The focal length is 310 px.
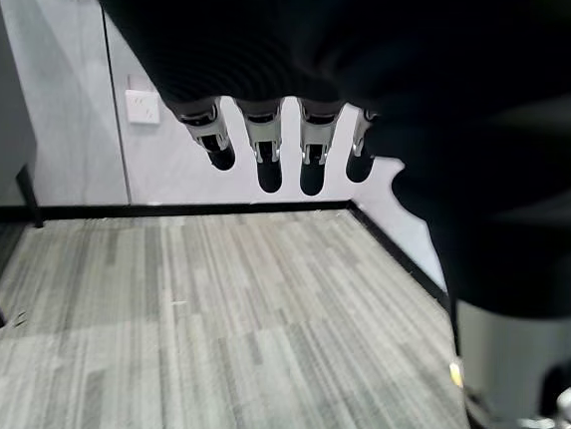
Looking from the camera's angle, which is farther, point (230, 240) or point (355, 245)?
point (355, 245)

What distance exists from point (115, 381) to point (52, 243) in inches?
18.10

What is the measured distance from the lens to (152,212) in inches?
39.97

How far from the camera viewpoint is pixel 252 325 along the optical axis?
29.07 inches

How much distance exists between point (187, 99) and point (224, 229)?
3.240 ft

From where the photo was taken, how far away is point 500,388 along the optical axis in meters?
0.06

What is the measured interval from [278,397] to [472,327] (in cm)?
63.3

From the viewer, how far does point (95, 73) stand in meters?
0.79

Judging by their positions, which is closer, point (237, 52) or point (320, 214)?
point (237, 52)

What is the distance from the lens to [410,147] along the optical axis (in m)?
0.06

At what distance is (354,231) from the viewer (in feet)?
3.98

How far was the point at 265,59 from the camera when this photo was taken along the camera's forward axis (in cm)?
6.8

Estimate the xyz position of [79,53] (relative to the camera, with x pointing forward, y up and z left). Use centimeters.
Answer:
(76.2, 37.3, 47.8)

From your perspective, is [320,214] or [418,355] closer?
[418,355]

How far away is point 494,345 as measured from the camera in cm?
5.9

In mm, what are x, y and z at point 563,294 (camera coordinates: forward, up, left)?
(47, -13, -44)

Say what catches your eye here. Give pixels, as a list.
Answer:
- white socket plate (142,107)

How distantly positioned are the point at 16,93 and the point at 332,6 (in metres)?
0.94
